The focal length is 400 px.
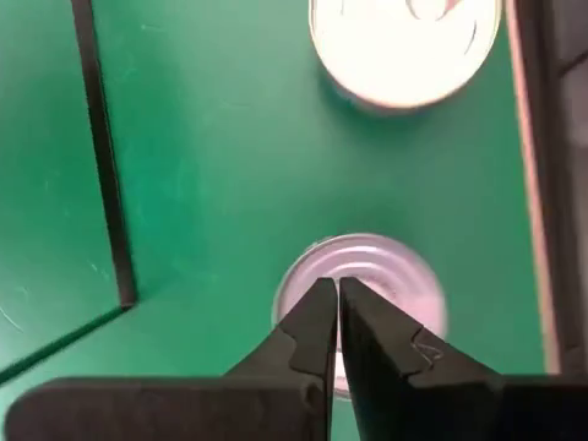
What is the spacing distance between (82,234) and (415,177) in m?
0.191

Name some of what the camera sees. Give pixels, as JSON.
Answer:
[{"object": "silver tin", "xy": [403, 282]}]

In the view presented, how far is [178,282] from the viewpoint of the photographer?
22.7 centimetres

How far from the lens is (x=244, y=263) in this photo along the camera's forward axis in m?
0.225

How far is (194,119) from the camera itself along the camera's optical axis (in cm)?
22.1

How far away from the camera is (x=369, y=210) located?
218 millimetres

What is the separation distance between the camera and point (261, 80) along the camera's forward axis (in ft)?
0.714

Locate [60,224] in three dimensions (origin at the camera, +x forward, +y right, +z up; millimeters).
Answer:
(229, -134, -3)

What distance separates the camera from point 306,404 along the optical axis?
0.114 feet

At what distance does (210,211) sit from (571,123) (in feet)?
0.667

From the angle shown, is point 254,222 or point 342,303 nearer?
point 342,303

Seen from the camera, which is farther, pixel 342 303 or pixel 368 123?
pixel 368 123

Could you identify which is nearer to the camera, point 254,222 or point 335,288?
point 335,288

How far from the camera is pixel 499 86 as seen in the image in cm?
21.2

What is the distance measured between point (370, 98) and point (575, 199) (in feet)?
0.432

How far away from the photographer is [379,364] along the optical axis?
0.069m

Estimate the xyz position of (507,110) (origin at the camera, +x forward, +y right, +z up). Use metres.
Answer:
(0.212, 0.116, 0.059)

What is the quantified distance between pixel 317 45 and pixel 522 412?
6.70 inches
